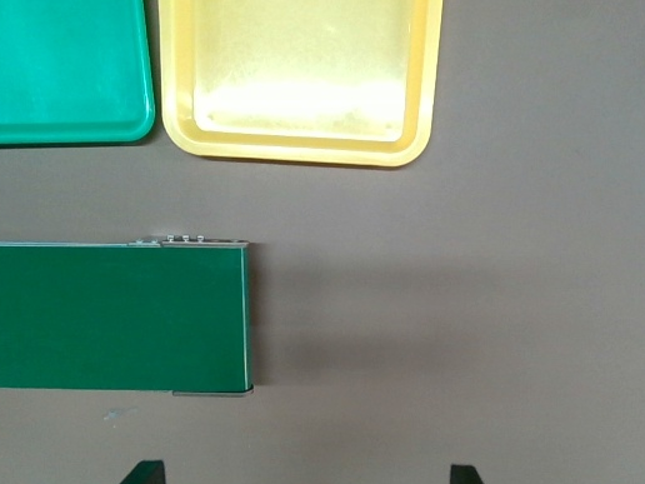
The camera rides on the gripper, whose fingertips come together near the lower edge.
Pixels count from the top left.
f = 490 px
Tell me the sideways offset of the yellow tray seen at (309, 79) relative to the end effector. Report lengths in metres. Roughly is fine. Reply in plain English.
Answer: The left/right gap between the gripper fingers and the yellow tray seen at (309, 79) measures 0.02 meters to the left.
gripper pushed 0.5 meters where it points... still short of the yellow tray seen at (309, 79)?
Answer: No
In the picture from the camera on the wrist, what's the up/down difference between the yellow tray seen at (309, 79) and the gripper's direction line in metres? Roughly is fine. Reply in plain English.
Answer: The gripper's vertical error to the yellow tray seen at (309, 79), expressed in its own frame, is 0.24 meters up.
